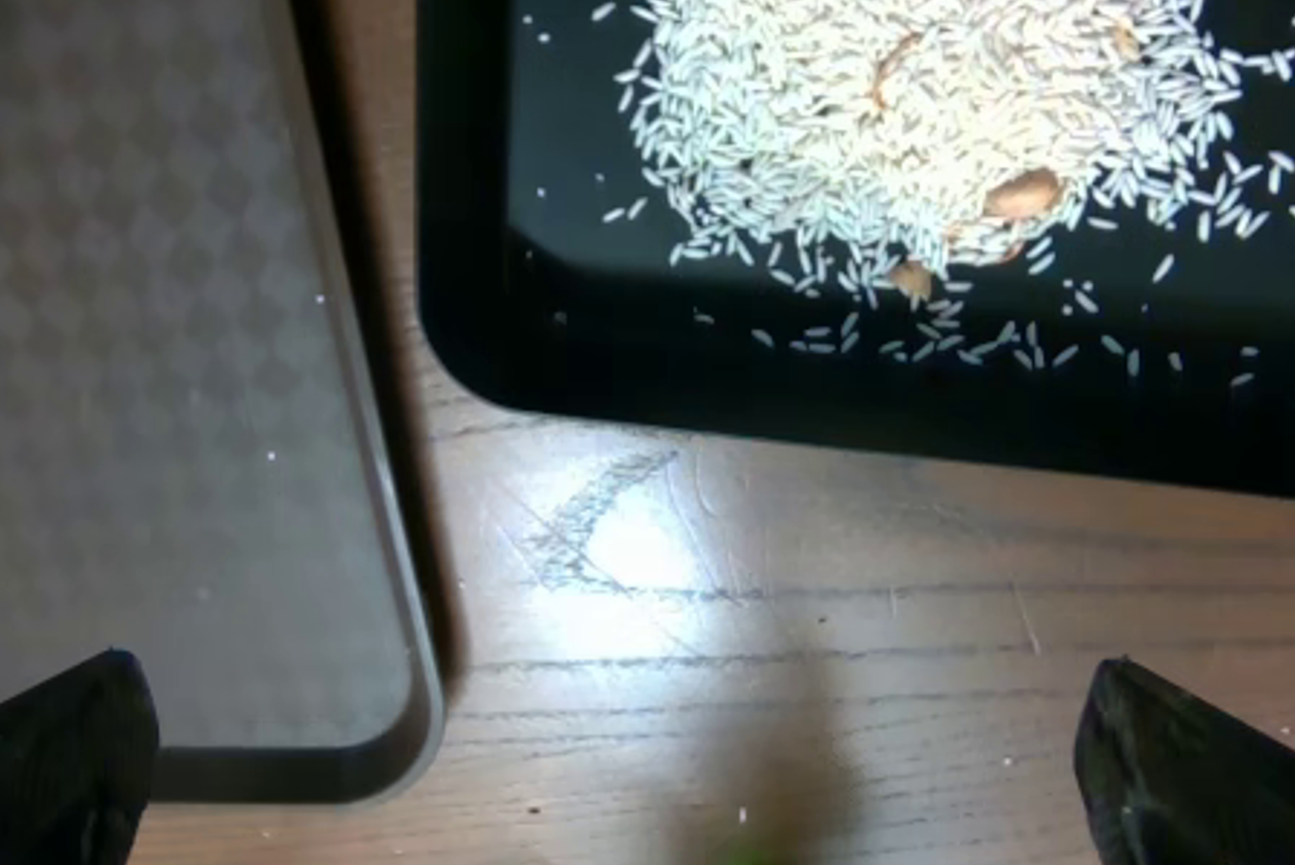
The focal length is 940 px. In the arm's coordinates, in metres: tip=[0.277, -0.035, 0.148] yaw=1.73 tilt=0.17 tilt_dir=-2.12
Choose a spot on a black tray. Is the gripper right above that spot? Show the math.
Black tray: at (559, 287)
Spot straight below the gripper: (687, 339)
Error right in the picture ~ -0.033 m
Error up in the picture ~ 0.012 m
Picture right, in the arm's axes = (cos(yaw), sin(yaw)) = (cos(1.73), sin(1.73)) = (-0.159, 0.987)
Picture up, in the arm's axes = (-sin(yaw), cos(yaw)) = (-0.987, -0.159)
Move = error right * picture right + error up * picture up = -0.033 * (-0.159, 0.987) + 0.012 * (-0.987, -0.159) = (-0.007, -0.034) m
New position = tip + move = (0.277, -0.035) + (-0.007, -0.034) = (0.270, -0.069) m
Distance to move = sqrt((-0.007)**2 + (-0.034)**2) = 0.035 m
Lined up (within 0.02 m)? 0.035 >= 0.02, so no
